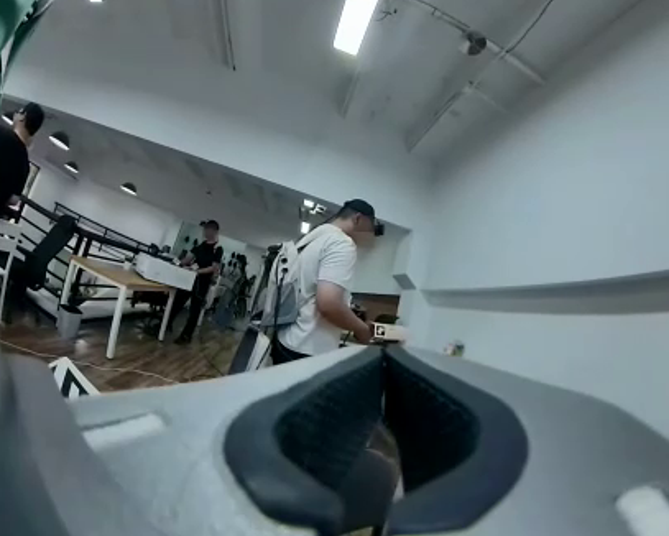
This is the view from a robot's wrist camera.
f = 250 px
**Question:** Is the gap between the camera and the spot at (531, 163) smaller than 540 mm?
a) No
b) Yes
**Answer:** a

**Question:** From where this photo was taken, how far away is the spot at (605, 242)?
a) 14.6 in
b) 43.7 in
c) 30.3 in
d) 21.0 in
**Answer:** c

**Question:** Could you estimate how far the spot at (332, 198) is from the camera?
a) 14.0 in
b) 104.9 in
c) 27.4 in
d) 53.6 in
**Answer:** b

